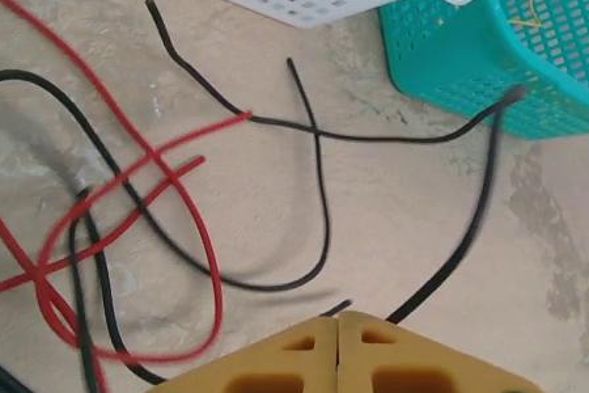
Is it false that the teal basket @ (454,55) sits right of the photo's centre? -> no
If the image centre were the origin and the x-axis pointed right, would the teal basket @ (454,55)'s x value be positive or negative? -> positive
